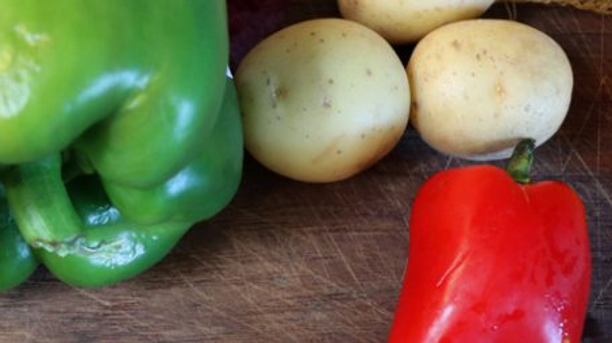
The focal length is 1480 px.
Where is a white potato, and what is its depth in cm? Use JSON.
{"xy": [322, 100], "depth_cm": 34.1}
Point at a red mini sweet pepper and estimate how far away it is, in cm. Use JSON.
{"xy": [482, 335], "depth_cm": 31.7}
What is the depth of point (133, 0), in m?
0.289
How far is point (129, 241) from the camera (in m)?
0.332
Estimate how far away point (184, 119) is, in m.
0.294
